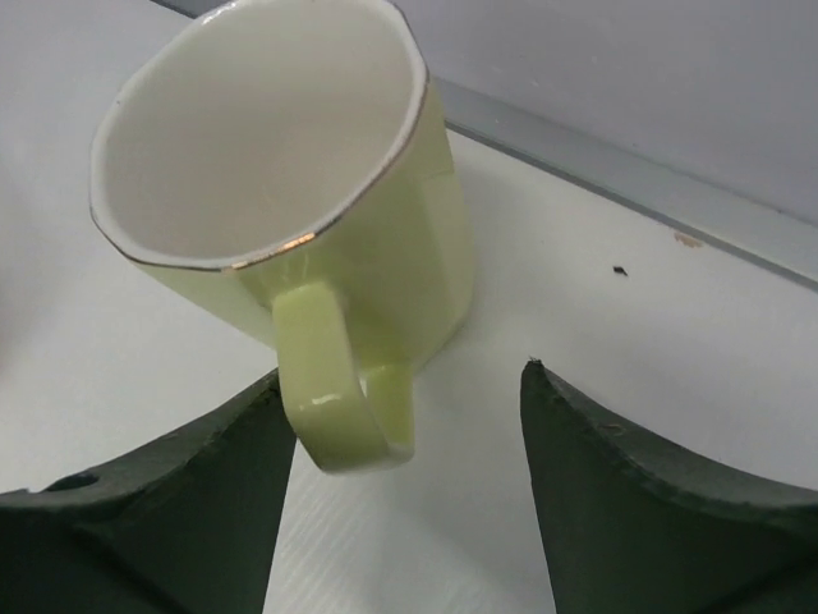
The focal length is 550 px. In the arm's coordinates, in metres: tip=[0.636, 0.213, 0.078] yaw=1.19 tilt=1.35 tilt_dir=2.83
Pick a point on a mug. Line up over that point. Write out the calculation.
Mug: at (275, 191)
Going straight down, the gripper lands at: (408, 377)
Gap right in the picture ≈ -0.034 m
Gap up in the picture ≈ 0.052 m
Picture right, in the arm's axes = (cos(yaw), sin(yaw)) = (cos(1.19), sin(1.19)) = (0.372, 0.928)
Picture up, in the arm's axes = (-sin(yaw), cos(yaw)) = (-0.928, 0.372)
Move = gap right × picture right + gap up × picture up = -0.034 × (0.372, 0.928) + 0.052 × (-0.928, 0.372) = (-0.061, -0.012) m
New position = tip + move = (0.636, 0.213) + (-0.061, -0.012) = (0.575, 0.201) m
Length of the move = √((-0.061)² + (-0.012)²) = 0.062 m
Lined up before moving (within 0.02 m)? 0.062 ≥ 0.02, so no
